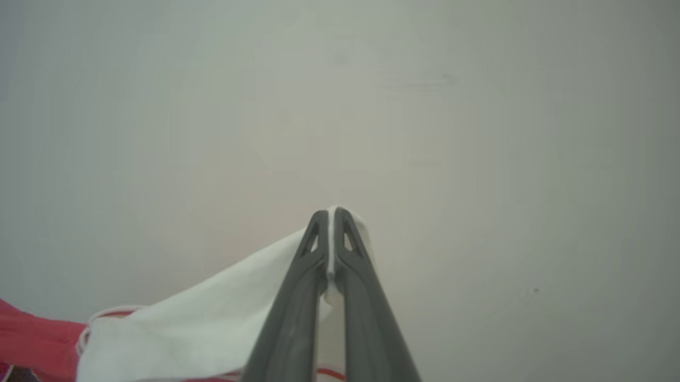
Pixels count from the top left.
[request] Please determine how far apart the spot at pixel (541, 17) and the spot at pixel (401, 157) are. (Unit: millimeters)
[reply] ~240 millimeters
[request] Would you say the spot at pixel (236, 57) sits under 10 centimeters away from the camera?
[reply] no
